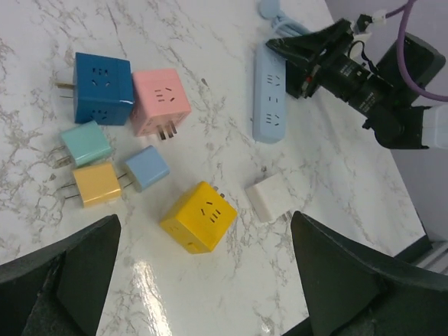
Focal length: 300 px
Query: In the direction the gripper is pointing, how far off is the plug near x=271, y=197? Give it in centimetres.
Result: Something like 17 cm.
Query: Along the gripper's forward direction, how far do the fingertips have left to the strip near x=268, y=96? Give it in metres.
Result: Around 0.33 m to go.
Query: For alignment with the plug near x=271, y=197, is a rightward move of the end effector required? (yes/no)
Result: yes
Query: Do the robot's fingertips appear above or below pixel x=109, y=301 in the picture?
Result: The robot's fingertips appear above pixel x=109, y=301 in the picture.
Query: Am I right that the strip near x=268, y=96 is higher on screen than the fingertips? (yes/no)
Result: Yes.
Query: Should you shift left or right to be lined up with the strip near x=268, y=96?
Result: Right, judging by the image.
